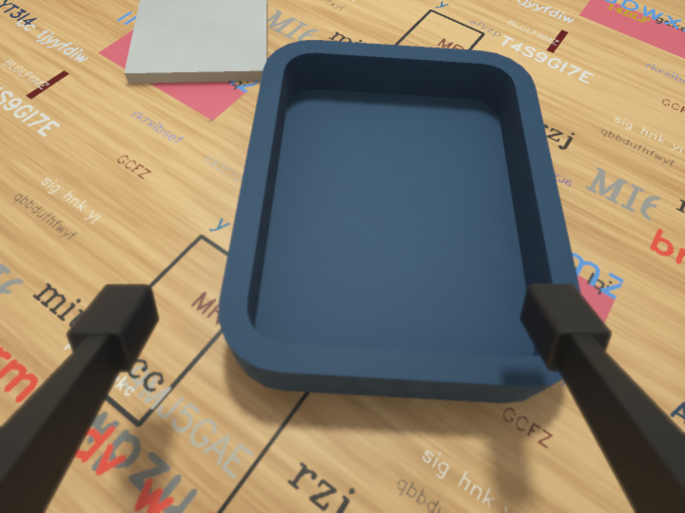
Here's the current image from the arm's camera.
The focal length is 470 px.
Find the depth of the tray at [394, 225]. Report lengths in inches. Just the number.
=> 6.5
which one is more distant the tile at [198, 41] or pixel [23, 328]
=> tile at [198, 41]
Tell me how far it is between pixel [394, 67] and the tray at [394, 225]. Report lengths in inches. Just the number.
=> 2.6
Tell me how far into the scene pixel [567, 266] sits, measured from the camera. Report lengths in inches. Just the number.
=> 5.5
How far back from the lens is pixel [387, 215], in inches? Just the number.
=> 6.5
